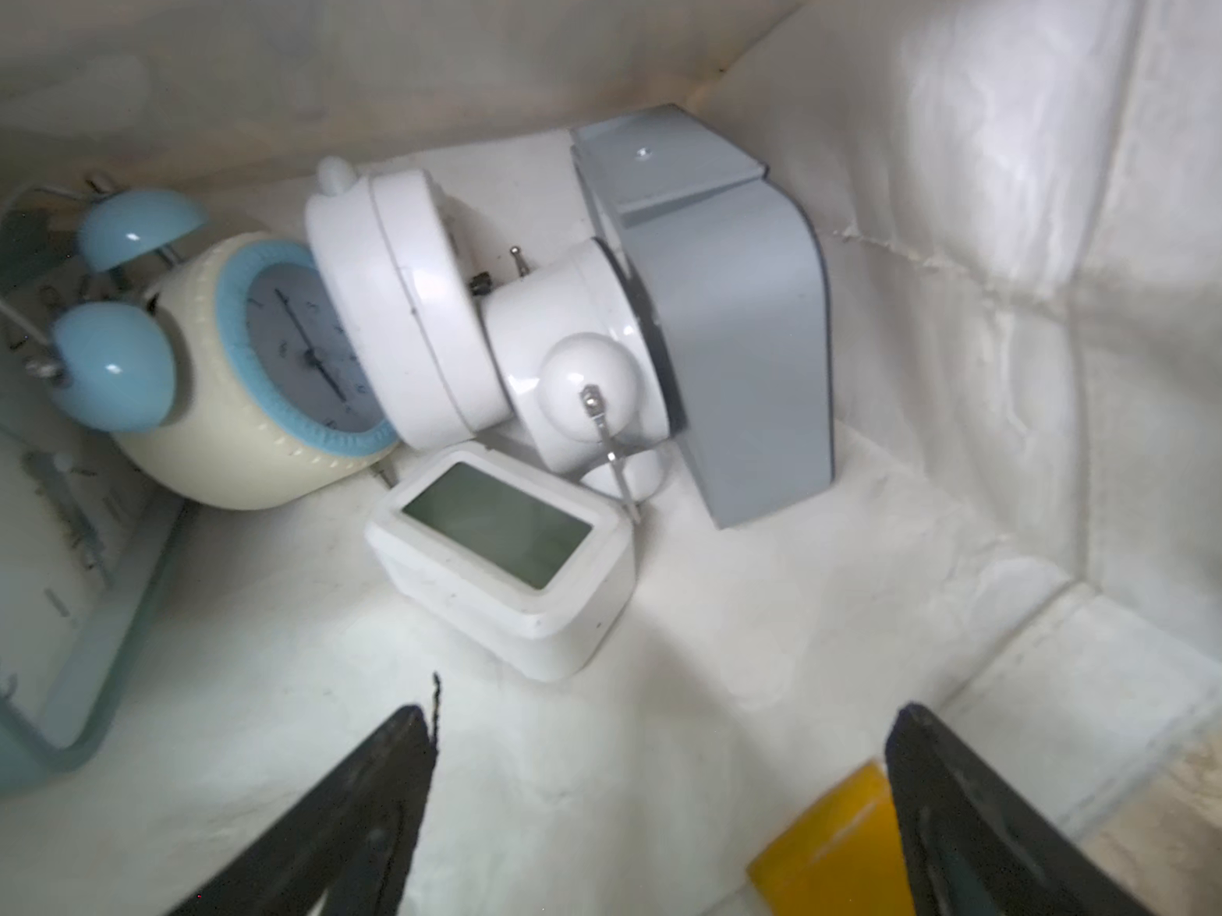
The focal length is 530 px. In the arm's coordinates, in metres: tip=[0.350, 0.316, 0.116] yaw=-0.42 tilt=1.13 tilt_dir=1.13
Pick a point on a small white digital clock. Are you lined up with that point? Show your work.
Small white digital clock: at (501, 559)
Where the gripper would land if lowered straight down: (651, 794)
Gap right in the picture ≈ -0.050 m
Gap up in the picture ≈ 0.058 m
Picture right, in the arm's axes = (cos(yaw), sin(yaw)) = (cos(-0.42), sin(-0.42)) = (0.913, -0.408)
Picture up, in the arm's axes = (-sin(yaw), cos(yaw)) = (0.408, 0.913)
Move = gap right × picture right + gap up × picture up = -0.050 × (0.913, -0.408) + 0.058 × (0.408, 0.913) = (-0.022, 0.073) m
Goal = tip + move = (0.350, 0.316) + (-0.022, 0.073) = (0.328, 0.389) m
Distance to move = √((-0.022)² + 0.073²) = 0.076 m
Lined up (within 0.02 m)? 0.076 ≥ 0.02, so no
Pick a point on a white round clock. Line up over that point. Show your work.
White round clock: at (409, 305)
Where the gripper would land if lowered straight down: (651, 794)
Gap right in the picture ≈ -0.081 m
Gap up in the picture ≈ 0.114 m
Picture right, in the arm's axes = (cos(yaw), sin(yaw)) = (cos(-0.42), sin(-0.42)) = (0.913, -0.408)
Picture up, in the arm's axes = (-sin(yaw), cos(yaw)) = (0.408, 0.913)
Move = gap right × picture right + gap up × picture up = -0.081 × (0.913, -0.408) + 0.114 × (0.408, 0.913) = (-0.027, 0.137) m
Goal = tip + move = (0.350, 0.316) + (-0.027, 0.137) = (0.323, 0.453) m
Distance to move = √((-0.027)² + 0.137²) = 0.140 m
Lined up already (within 0.02 m)? 0.140 ≥ 0.02, so no
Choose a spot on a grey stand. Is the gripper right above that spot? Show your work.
Grey stand: at (724, 328)
Where the gripper would land if lowered straight down: (651, 794)
Gap right in the picture ≈ 0.013 m
Gap up in the picture ≈ 0.086 m
Picture right, in the arm's axes = (cos(yaw), sin(yaw)) = (cos(-0.42), sin(-0.42)) = (0.913, -0.408)
Picture up, in the arm's axes = (-sin(yaw), cos(yaw)) = (0.408, 0.913)
Move = gap right × picture right + gap up × picture up = 0.013 × (0.913, -0.408) + 0.086 × (0.408, 0.913) = (0.047, 0.073) m
Goal = tip + move = (0.350, 0.316) + (0.047, 0.073) = (0.397, 0.389) m
Distance to move = √(0.047² + 0.073²) = 0.087 m
Lined up (within 0.02 m)? 0.087 ≥ 0.02, so no
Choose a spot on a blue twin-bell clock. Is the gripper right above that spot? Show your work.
Blue twin-bell clock: at (246, 360)
Where the gripper would land if lowered straight down: (651, 794)
Gap right in the picture ≈ -0.130 m
Gap up in the picture ≈ 0.099 m
Picture right, in the arm's axes = (cos(yaw), sin(yaw)) = (cos(-0.42), sin(-0.42)) = (0.913, -0.408)
Picture up, in the arm's axes = (-sin(yaw), cos(yaw)) = (0.408, 0.913)
Move = gap right × picture right + gap up × picture up = -0.130 × (0.913, -0.408) + 0.099 × (0.408, 0.913) = (-0.078, 0.143) m
Goal = tip + move = (0.350, 0.316) + (-0.078, 0.143) = (0.272, 0.459) m
Distance to move = √((-0.078)² + 0.143²) = 0.163 m
Lined up (within 0.02 m)? 0.163 ≥ 0.02, so no
